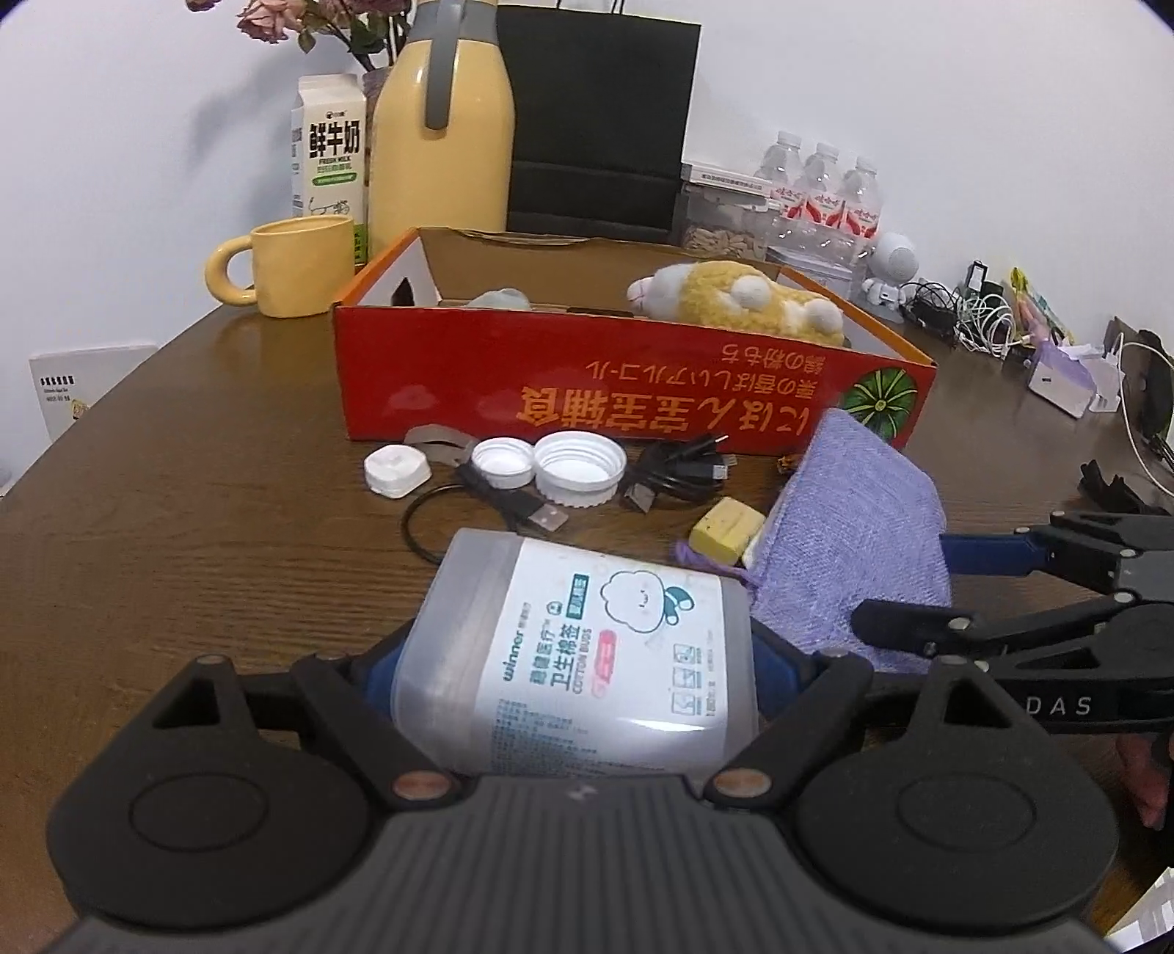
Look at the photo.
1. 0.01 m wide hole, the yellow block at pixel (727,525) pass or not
No.
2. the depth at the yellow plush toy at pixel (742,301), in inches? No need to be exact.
Around 10 in.
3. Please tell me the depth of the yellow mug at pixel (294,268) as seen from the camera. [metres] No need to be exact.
Its depth is about 0.38 m.
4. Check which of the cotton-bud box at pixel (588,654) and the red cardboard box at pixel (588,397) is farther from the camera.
Looks like the red cardboard box.
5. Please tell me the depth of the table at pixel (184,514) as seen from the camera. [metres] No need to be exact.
I'd estimate 0.20 m.
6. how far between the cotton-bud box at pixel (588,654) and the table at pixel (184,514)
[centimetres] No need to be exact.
20 cm
